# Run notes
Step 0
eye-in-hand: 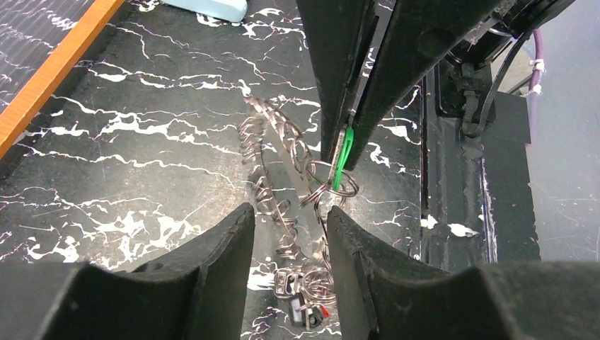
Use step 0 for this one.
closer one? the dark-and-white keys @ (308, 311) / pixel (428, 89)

the dark-and-white keys @ (308, 311)

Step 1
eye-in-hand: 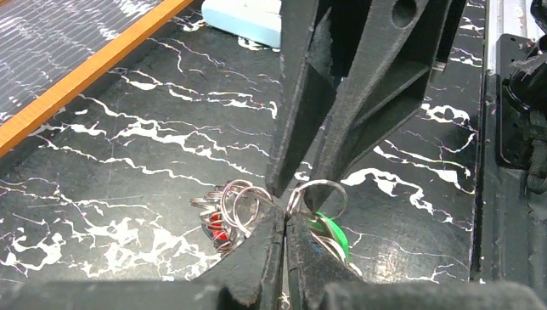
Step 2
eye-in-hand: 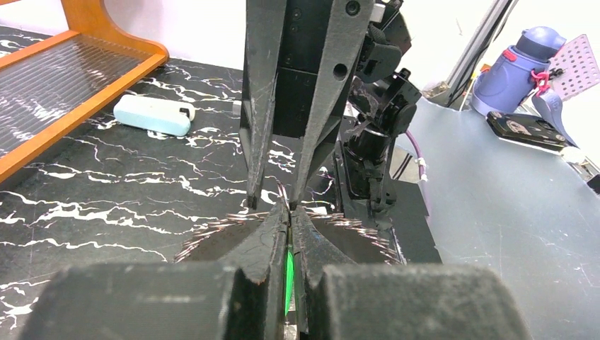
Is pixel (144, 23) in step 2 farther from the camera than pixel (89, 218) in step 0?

yep

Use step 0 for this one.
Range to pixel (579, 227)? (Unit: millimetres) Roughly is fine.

325 millimeters

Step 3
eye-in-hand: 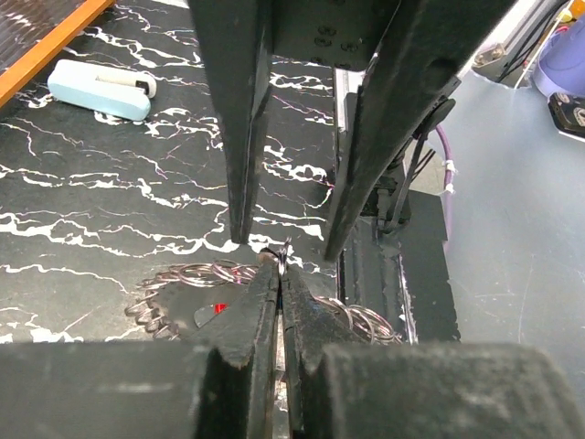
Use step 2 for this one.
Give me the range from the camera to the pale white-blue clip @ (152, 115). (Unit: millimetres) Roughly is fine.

430 millimeters

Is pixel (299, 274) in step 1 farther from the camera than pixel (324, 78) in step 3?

nope

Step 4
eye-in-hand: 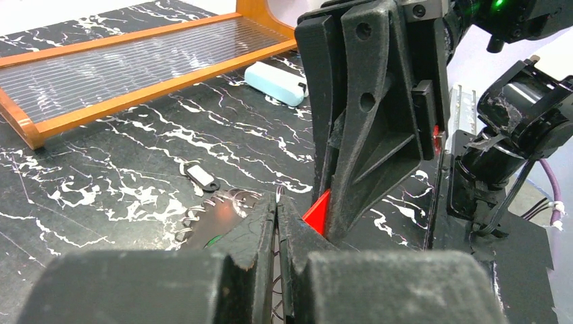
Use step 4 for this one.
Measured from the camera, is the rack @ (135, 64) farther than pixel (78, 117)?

yep

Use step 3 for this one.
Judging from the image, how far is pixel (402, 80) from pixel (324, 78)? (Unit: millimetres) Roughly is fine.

484 millimeters

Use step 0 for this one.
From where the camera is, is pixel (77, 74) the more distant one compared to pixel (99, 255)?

yep

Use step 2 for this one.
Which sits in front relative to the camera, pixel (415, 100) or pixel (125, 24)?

pixel (415, 100)

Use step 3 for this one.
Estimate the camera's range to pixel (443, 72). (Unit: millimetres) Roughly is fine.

105 millimeters

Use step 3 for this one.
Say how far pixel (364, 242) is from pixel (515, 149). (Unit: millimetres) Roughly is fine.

323 millimeters

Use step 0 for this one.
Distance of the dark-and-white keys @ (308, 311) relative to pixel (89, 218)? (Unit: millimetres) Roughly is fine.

210 millimeters

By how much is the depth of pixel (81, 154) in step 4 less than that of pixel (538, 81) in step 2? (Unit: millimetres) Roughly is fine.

308 millimeters

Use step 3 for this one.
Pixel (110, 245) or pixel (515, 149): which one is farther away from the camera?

pixel (515, 149)

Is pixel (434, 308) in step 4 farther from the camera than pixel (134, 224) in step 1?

nope

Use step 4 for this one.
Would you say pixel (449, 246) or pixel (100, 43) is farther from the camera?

pixel (100, 43)

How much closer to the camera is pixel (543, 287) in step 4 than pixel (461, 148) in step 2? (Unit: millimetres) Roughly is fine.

292 millimeters

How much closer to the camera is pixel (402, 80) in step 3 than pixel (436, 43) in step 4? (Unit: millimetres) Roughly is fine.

36 millimeters

